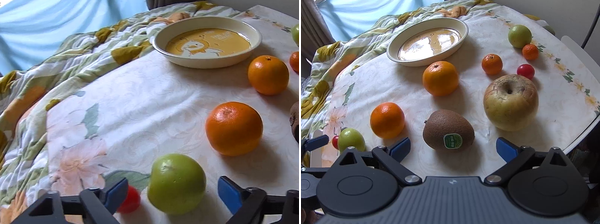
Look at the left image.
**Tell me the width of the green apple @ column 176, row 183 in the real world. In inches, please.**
About 1.8 inches across.

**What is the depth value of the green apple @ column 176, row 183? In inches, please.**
Somewhere near 5.4 inches.

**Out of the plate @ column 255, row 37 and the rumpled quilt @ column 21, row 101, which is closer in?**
The plate sits closer.

